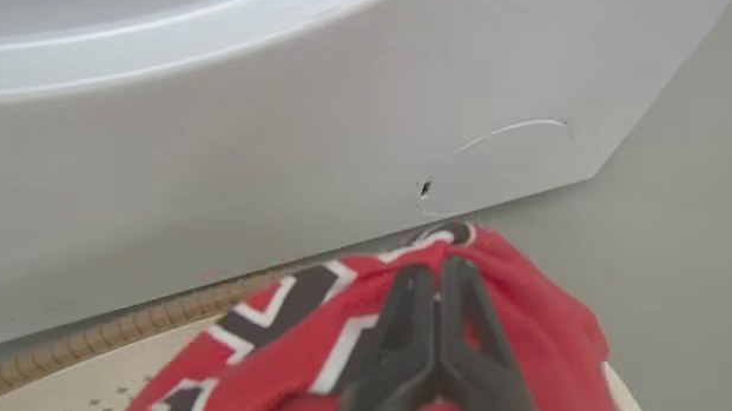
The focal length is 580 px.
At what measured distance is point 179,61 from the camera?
22.7cm

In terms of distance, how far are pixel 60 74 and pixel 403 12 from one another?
125mm

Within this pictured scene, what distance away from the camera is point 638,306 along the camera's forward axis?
428 mm

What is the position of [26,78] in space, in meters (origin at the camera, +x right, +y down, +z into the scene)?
(-0.115, -0.043, 0.218)

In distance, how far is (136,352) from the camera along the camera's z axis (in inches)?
10.72

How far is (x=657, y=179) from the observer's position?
1.590ft

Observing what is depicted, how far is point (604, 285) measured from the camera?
436mm

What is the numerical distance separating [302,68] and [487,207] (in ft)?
0.822

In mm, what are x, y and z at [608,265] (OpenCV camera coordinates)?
(193, 48, 444)

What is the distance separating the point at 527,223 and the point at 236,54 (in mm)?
299

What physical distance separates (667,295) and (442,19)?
0.317 metres

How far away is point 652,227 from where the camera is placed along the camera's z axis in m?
0.461

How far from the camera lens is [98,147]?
0.253 meters

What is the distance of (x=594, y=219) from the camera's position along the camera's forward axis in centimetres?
46.4

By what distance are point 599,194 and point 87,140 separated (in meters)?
0.381

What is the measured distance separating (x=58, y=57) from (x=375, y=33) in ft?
0.370

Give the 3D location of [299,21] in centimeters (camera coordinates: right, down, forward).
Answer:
(-2.4, -6.8, 22.7)

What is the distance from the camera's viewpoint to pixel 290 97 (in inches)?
10.23
